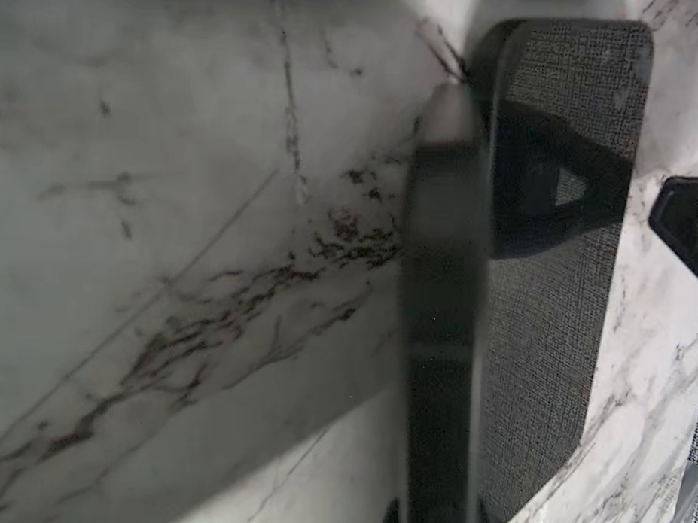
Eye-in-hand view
| the surface at (600, 482) observed depth (meters) | 0.241 |
| est. distance the surface at (69, 186) to the surface at (263, 31) (meters) | 0.033 |
| the surface at (263, 31) observed depth (meters) | 0.078 |
